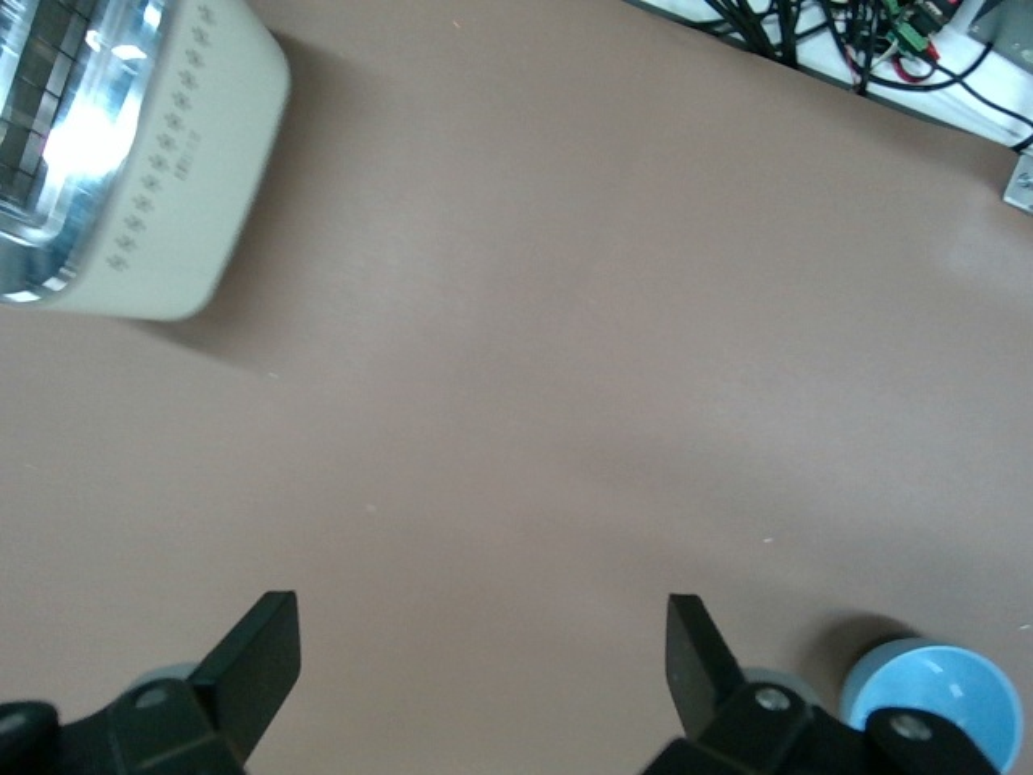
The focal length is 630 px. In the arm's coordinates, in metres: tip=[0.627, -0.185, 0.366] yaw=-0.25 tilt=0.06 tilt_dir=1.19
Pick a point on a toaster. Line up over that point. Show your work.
Toaster: at (141, 113)
Spot straight below the gripper: (507, 456)
Offset right in the picture ~ -0.199 m
Offset up in the picture ~ 0.220 m
Picture right, in the arm's axes = (cos(yaw), sin(yaw)) = (cos(-0.25), sin(-0.25)) = (0.969, -0.247)
Picture up, in the arm's axes = (-sin(yaw), cos(yaw)) = (0.247, 0.969)
Move = offset right * picture right + offset up * picture up = -0.199 * (0.969, -0.247) + 0.220 * (0.247, 0.969) = (-0.138, 0.262) m
New position = tip + move = (0.627, -0.185) + (-0.138, 0.262) = (0.489, 0.077) m
Length of the move = sqrt((-0.138)**2 + 0.262**2) = 0.296 m
Lined up to begin with (within 0.02 m)? 0.296 >= 0.02, so no
